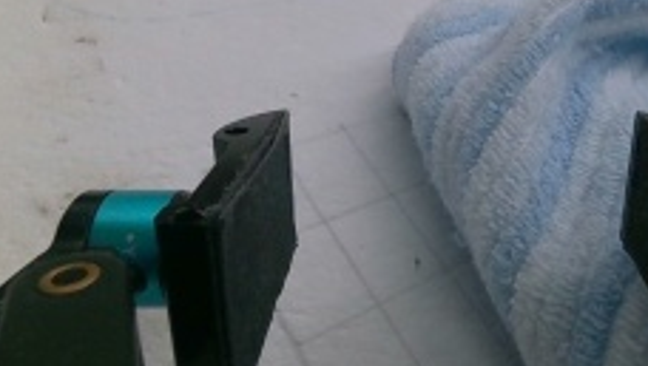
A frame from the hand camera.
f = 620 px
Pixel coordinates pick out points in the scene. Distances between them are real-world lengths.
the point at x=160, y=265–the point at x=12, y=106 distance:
10 cm
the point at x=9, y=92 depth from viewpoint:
16 cm
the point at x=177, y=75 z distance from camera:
17 cm
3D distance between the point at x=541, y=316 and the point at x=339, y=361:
4 cm
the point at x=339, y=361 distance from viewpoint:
13 cm
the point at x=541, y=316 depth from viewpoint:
10 cm
